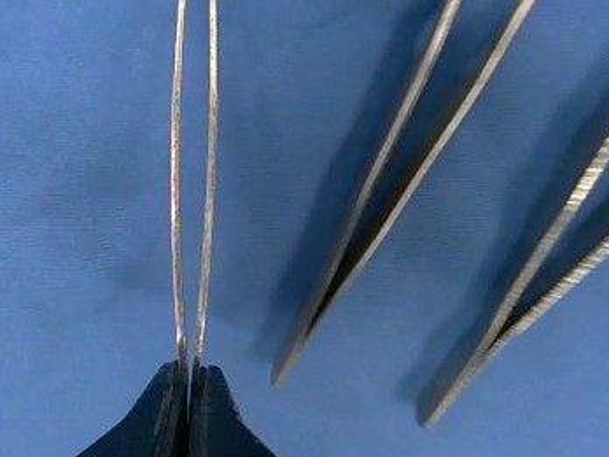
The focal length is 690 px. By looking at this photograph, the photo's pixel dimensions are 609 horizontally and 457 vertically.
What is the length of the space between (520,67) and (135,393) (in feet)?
0.393

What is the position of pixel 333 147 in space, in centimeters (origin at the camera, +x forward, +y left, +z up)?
(13.9, -0.5, 1.6)

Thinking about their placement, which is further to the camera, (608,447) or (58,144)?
(608,447)

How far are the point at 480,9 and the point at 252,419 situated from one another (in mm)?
114

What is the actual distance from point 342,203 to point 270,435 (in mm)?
75

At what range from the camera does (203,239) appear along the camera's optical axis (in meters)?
0.150

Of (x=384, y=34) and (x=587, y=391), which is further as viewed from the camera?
(x=587, y=391)

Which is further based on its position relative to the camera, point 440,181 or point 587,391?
point 587,391

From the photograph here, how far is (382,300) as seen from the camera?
16.0cm

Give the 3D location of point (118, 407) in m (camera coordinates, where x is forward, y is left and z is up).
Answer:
(0.181, 0.051, -0.049)

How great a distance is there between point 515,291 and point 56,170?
100 mm

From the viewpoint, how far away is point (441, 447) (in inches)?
7.40

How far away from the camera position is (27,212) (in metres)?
0.147

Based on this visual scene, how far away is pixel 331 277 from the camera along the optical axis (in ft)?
0.492

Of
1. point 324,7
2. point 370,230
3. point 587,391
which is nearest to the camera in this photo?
point 324,7

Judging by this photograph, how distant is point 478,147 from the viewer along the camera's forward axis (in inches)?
5.47

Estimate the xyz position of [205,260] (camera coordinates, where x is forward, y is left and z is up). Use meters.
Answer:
(0.151, 0.022, -0.007)

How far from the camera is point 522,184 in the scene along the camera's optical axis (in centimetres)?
14.3

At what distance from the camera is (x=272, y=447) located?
0.189 meters

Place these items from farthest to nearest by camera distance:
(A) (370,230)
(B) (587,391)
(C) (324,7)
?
(B) (587,391), (A) (370,230), (C) (324,7)

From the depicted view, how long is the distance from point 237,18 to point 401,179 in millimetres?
45

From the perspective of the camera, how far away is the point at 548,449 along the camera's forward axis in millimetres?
188

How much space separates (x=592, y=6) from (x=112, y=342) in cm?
12.3
